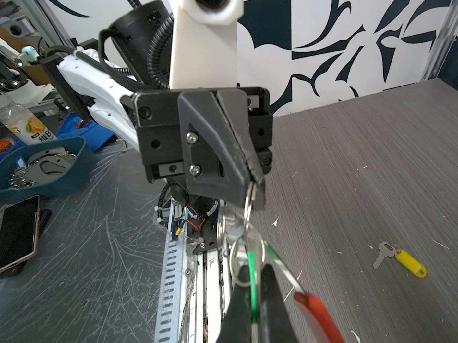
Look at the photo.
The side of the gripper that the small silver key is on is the right.
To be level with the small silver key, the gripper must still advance 20.6 centimeters.
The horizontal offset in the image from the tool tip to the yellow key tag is 26.7 centimeters to the right.
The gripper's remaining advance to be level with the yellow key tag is 17.9 centimeters.
